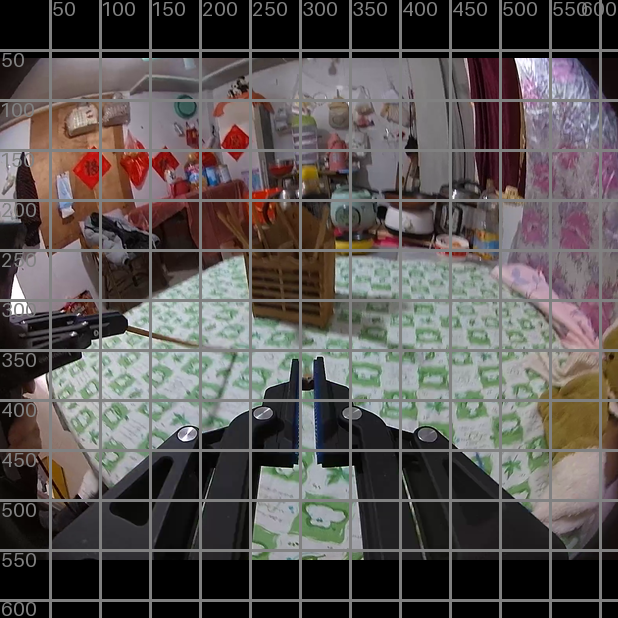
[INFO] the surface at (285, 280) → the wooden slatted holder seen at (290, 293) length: 23 mm
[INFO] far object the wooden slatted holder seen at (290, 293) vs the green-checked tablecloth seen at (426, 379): The wooden slatted holder
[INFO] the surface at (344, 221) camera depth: 1029 mm
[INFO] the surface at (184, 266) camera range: 2319 mm
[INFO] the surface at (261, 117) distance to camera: 2003 mm
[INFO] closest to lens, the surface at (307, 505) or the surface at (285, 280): The surface at (307, 505)
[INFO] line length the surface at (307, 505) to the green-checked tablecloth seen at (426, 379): 211 mm
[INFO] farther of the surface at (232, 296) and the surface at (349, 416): The surface at (232, 296)
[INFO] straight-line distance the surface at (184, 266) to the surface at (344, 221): 1967 mm
